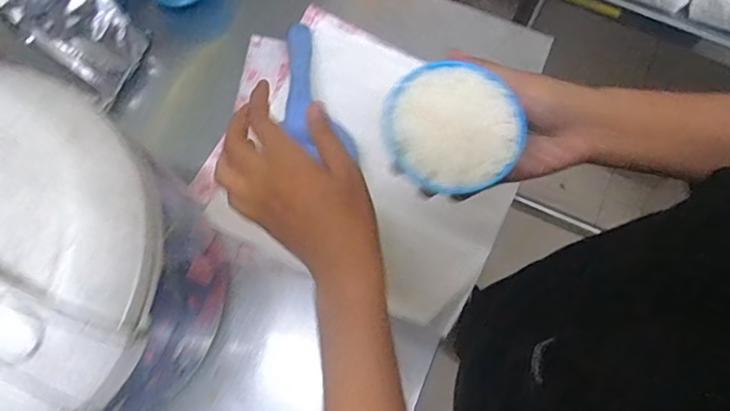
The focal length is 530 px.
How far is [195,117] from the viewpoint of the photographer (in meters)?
0.625

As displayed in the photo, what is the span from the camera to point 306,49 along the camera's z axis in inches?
22.73

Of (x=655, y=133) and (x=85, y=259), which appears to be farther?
(x=655, y=133)

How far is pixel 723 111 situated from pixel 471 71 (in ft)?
0.566

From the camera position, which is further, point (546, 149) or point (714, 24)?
point (714, 24)

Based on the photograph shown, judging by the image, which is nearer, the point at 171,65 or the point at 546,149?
the point at 546,149

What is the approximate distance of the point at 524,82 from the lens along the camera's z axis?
1.170 ft

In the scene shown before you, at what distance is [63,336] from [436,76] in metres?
0.265

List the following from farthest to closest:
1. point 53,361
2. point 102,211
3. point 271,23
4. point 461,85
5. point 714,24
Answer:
point 271,23 > point 714,24 > point 461,85 > point 102,211 > point 53,361

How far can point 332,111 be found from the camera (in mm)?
555

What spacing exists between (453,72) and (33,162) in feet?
0.862

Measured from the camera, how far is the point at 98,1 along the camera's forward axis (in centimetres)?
52.3

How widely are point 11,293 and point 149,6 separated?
447 mm

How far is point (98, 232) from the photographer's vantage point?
0.300m

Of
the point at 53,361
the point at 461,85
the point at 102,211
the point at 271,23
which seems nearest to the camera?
the point at 53,361

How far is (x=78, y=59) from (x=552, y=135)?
1.477 feet

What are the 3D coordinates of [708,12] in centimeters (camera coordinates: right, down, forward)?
(37.8, -21.2, 57.8)

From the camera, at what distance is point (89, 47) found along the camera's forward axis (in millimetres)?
526

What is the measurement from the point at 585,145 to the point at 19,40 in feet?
1.634

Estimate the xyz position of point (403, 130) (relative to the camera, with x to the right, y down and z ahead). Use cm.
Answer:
(2.5, -4.9, 34.4)

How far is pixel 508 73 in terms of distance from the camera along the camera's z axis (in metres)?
0.357

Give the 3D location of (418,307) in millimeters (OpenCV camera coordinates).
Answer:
(52, 97, 501)

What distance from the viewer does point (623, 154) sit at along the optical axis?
1.209 ft
